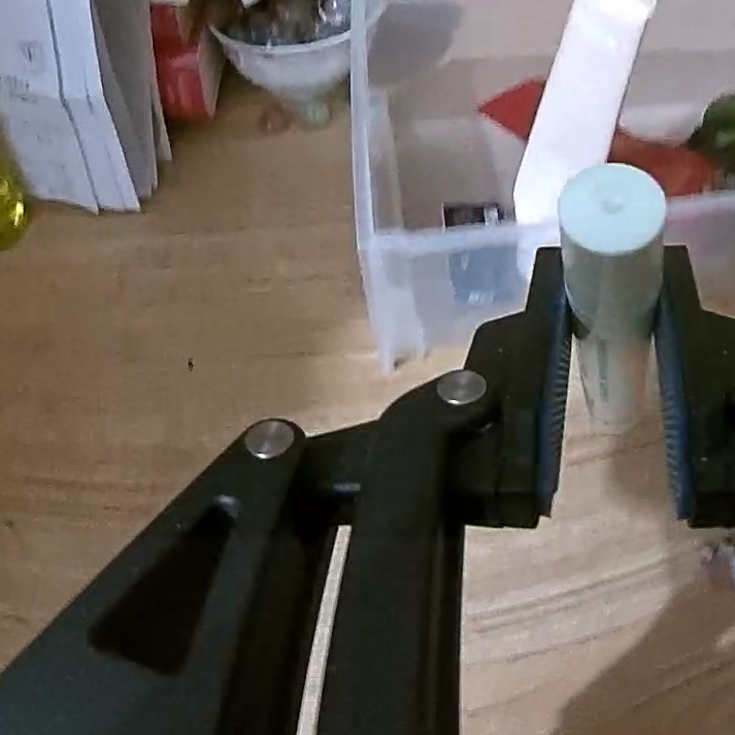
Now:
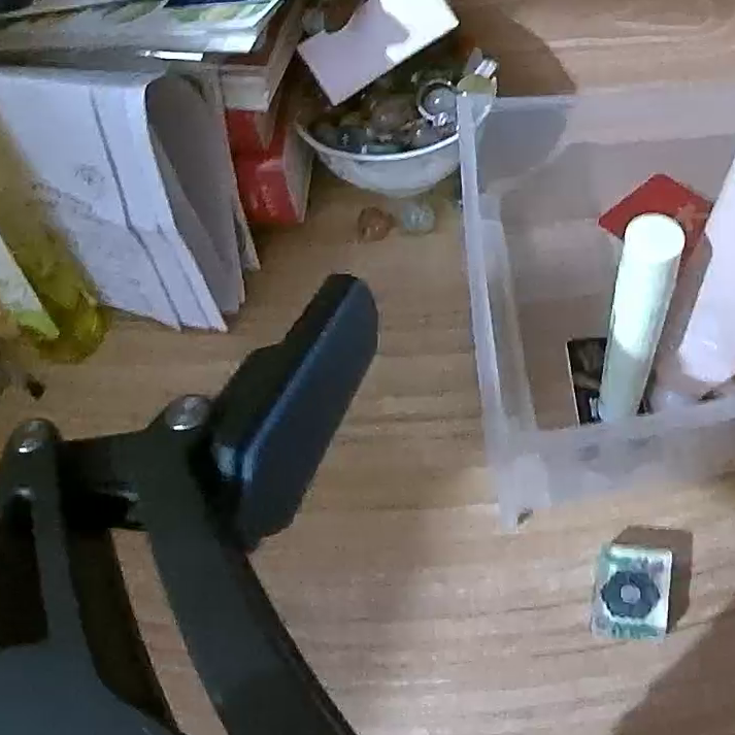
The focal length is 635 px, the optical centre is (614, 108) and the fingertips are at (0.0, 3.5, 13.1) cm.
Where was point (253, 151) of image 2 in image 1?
[172, 44]
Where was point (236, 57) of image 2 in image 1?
out of view
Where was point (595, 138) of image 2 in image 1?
[478, 53]
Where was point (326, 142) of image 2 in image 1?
[236, 39]
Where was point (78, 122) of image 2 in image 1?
out of view
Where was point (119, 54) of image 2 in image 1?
out of view
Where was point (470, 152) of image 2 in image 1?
[362, 40]
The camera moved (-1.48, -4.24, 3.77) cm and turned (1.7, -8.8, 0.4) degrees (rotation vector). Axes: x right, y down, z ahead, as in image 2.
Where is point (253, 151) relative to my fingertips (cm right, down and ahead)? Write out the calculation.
Match in image 1: (172, 44)
Lens distortion: too large to triangulate
Depth by eye ~ 25.8 cm
Right of the camera ~ -16.7 cm
Down from the camera ~ 2.0 cm
From the fingertips = (right, down, depth) - fingertips = (-16.7, 2.0, 25.8) - (0.0, 3.5, 13.1) = (-16.7, -1.5, 12.7) cm
Between the fingers? no
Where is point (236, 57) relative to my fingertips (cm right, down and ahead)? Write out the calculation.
Match in image 1: out of view, so can't triangulate
Depth by eye ~ 23.8 cm
Right of the camera ~ -16.3 cm
Down from the camera ~ -2.2 cm
From the fingertips = (right, down, depth) - fingertips = (-16.3, -2.2, 23.8) - (0.0, 3.5, 13.1) = (-16.3, -5.7, 10.7) cm
Between the fingers? no
